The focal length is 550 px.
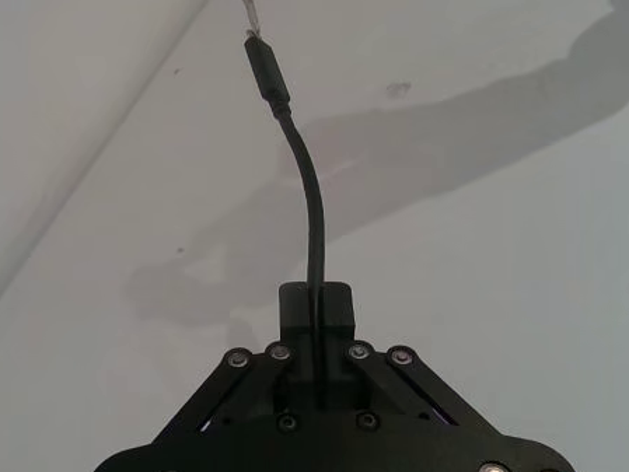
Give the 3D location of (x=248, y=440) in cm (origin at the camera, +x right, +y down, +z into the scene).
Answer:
(-1.4, 4.5, 11.9)

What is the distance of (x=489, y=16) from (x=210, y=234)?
26.2 cm

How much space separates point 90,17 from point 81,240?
12.70 inches

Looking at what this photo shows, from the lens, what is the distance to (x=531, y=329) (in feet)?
0.840

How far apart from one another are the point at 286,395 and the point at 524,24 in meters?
0.335

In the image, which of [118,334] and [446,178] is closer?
[446,178]

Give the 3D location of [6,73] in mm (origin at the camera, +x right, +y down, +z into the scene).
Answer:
(-328, -173, 579)

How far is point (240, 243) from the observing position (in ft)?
1.354

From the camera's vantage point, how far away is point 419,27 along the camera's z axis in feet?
1.439

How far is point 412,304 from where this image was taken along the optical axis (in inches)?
11.54

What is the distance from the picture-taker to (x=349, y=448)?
0.117 meters

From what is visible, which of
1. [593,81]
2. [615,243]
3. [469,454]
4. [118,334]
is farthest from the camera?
[118,334]

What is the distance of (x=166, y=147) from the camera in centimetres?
55.3

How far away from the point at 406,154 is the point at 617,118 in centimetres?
11.9

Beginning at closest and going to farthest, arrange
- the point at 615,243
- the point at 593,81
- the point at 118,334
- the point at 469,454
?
the point at 469,454 < the point at 615,243 < the point at 593,81 < the point at 118,334

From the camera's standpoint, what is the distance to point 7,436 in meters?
0.403

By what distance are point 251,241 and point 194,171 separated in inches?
5.06

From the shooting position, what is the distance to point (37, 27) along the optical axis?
612mm

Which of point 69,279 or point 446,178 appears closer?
point 446,178

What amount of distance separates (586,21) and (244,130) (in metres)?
0.284

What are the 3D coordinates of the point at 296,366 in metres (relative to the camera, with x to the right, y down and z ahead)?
(-0.005, 0.037, 0.156)

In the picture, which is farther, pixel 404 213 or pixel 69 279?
pixel 69 279

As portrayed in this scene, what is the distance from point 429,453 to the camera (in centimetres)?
11.6
